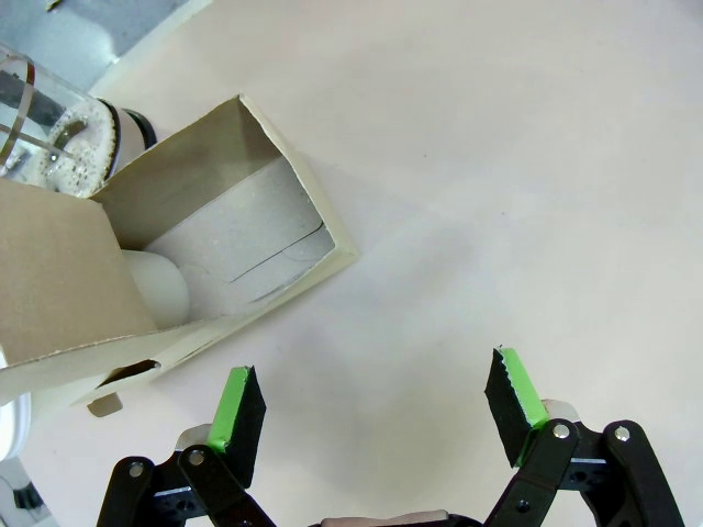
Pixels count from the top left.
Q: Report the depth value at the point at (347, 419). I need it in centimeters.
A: ~23.8 cm
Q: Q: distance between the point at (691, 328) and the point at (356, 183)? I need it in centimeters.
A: ~26.0 cm
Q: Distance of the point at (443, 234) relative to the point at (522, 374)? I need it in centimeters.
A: ~13.6 cm
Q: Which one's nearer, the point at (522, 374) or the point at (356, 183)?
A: the point at (522, 374)
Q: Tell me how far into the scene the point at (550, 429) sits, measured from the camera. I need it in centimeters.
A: ~8.5 cm
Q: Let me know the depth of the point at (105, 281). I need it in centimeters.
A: ~14.3 cm
